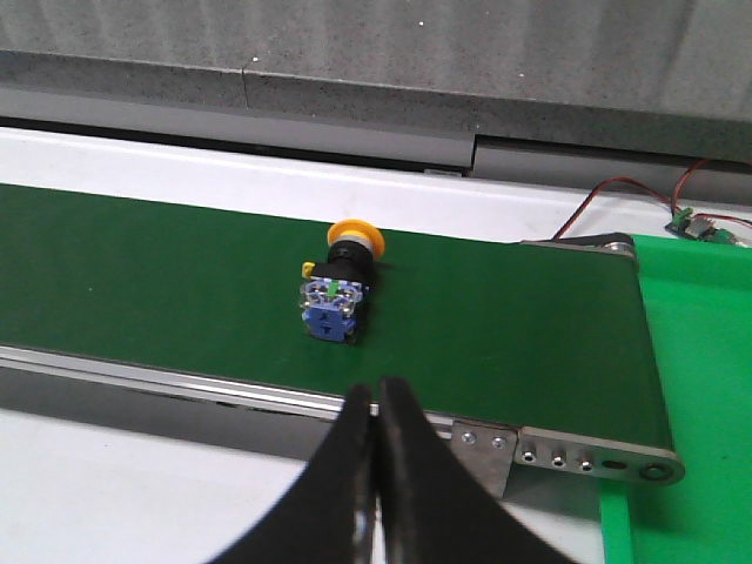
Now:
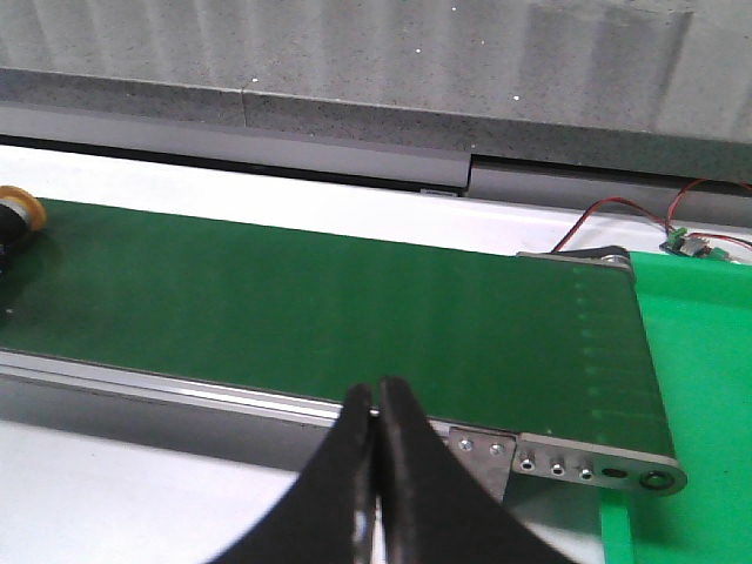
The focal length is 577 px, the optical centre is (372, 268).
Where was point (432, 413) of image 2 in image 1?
[436, 407]
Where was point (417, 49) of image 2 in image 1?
[420, 22]
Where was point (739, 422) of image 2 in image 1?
[739, 407]
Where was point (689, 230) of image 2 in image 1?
[695, 211]
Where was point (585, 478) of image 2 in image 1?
[586, 470]
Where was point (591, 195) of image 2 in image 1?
[597, 174]
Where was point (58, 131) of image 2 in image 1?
[58, 112]
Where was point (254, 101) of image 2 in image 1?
[255, 81]
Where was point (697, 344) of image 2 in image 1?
[699, 329]
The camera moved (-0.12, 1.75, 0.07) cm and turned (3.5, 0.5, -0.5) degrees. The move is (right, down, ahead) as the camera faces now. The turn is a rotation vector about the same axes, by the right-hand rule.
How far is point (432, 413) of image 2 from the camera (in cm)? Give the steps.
Match in image 1: (436, 407)
Lens distortion: small
Without the rotation = (436, 407) rotated by (-3.5, -0.5, 0.5) degrees = (431, 445)
Parallax in y = 445 − 413 = 32 px
Pixels from centre = 445 − 268 = 177 px
Depth = (focal length × move down − pixels from centre × move ahead) / parallax = (577 × 1.75 − 177 × 0.07) / 32 = (1009.75 − 12.39) / 32 = 997.36 / 32 = 31.2 cm
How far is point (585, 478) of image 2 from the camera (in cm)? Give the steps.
Match in image 1: (586, 470)
Lens distortion: small
Without the rotation = (586, 470) rotated by (-3.5, -0.5, 0.5) degrees = (583, 512)
Parallax in y = 512 − 478 = 34 px
Pixels from centre = 512 − 268 = 244 px
Depth = (focal length × move down − pixels from centre × move ahead) / parallax = (577 × 1.75 − 244 × 0.07) / 34 = (1009.75 − 17.08) / 34 = 992.67 / 34 = 29.2 cm
